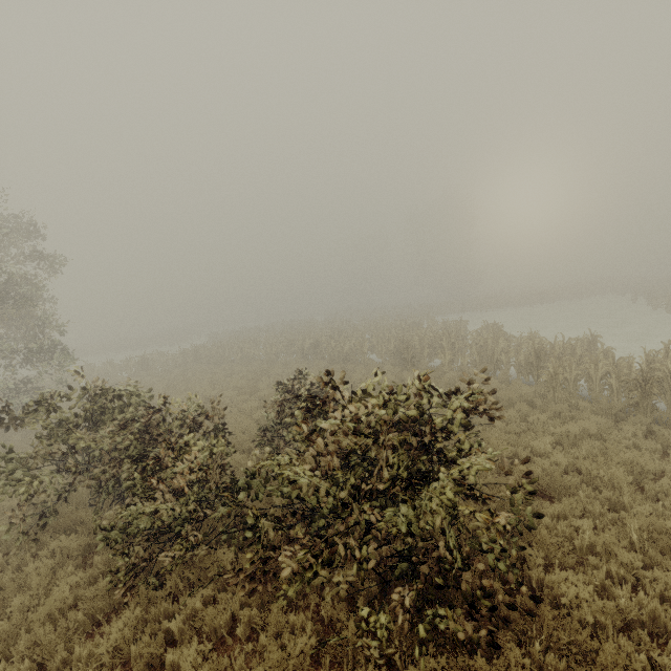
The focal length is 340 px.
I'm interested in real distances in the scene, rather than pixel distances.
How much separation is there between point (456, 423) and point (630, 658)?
10.6 feet

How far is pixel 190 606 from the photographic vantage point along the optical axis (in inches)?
209

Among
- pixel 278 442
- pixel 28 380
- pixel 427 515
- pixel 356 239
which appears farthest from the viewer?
pixel 356 239

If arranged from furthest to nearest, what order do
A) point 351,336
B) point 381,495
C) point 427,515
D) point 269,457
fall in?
1. point 351,336
2. point 269,457
3. point 381,495
4. point 427,515

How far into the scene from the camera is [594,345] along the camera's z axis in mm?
15562

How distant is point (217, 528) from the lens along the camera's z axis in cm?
706

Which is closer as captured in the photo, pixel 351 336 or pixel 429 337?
pixel 429 337

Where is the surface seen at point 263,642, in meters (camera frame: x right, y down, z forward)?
(-1.01, 4.31, 4.72)

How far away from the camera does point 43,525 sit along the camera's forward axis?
7.08 m

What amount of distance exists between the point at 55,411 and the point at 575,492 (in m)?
10.9

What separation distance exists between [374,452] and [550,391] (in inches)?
389

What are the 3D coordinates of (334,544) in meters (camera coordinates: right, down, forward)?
(-0.01, 2.72, 4.36)

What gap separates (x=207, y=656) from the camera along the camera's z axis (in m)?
4.83

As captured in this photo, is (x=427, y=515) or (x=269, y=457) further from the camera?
(x=269, y=457)

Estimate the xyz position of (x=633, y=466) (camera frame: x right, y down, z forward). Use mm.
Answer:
(6446, 2821, 7250)

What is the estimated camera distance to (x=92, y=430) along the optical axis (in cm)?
779

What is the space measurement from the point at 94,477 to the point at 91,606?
2175 millimetres

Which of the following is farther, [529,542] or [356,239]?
[356,239]

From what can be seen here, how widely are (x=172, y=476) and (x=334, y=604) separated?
3562mm
